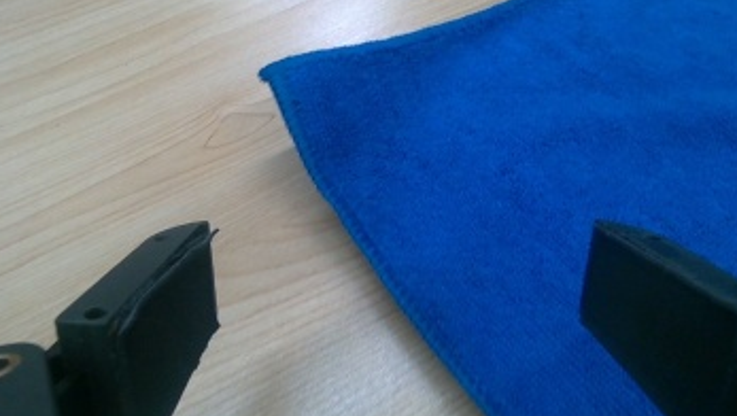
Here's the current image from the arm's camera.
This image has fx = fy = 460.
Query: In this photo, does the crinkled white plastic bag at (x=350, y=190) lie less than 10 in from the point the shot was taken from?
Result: I don't see the crinkled white plastic bag anywhere in the frame.
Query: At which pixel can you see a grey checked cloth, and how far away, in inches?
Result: I'd need a view that shows the grey checked cloth, and this one doesn't.
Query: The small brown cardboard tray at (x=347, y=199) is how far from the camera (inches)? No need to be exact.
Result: This image doesn't seem to have a small brown cardboard tray in it.
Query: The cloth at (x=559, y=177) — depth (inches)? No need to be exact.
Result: 7 in
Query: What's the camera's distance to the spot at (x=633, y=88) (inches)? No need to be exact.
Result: 8 in
